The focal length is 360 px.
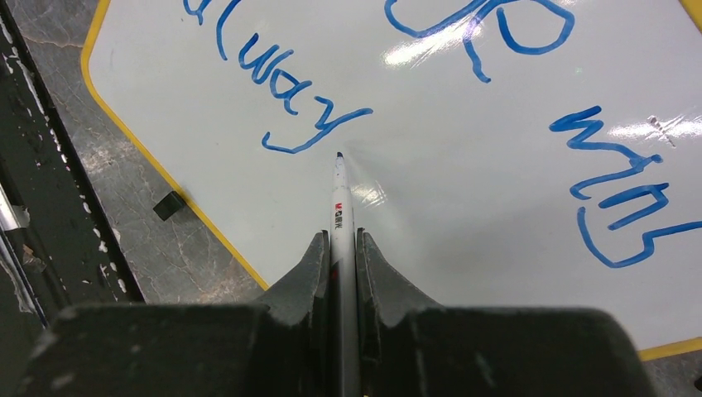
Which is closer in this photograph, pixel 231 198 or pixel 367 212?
pixel 367 212

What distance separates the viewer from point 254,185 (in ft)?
0.759

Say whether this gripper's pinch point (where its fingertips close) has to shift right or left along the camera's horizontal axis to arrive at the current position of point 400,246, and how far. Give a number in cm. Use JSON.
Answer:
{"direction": "right", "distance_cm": 3.2}

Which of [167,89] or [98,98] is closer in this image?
[167,89]

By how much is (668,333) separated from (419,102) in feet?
0.552

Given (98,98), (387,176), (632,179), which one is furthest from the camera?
(98,98)

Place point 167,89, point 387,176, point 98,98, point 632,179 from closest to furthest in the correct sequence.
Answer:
point 632,179 < point 387,176 < point 167,89 < point 98,98

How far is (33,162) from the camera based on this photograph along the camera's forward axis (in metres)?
0.270

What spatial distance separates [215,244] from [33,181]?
0.468ft

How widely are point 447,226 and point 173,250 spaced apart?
0.217 m

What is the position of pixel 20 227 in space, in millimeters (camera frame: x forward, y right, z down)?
(268, -249, 21)

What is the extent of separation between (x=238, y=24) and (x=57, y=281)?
243 mm

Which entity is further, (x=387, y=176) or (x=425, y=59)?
(x=387, y=176)

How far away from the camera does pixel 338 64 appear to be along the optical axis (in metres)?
0.178

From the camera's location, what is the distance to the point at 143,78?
0.747 ft

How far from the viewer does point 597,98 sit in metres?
0.145

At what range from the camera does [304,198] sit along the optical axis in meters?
0.221

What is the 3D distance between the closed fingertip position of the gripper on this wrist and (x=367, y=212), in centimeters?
6.1

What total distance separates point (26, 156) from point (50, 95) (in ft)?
0.165

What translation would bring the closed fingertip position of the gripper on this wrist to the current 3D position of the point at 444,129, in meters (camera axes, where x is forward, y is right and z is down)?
(0.023, 0.047, -0.051)

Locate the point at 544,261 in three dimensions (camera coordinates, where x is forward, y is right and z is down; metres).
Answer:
(0.182, 0.100, 0.032)

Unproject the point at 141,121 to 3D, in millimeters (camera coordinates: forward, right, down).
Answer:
(244, -143, -54)

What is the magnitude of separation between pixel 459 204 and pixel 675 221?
9.1 centimetres

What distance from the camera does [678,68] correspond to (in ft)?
0.438

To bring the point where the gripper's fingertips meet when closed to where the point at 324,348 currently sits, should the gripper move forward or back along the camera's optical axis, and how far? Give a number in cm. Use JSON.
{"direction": "back", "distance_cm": 5.8}

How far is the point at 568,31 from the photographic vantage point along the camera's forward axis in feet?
0.457

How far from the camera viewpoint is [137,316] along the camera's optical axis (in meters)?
0.033
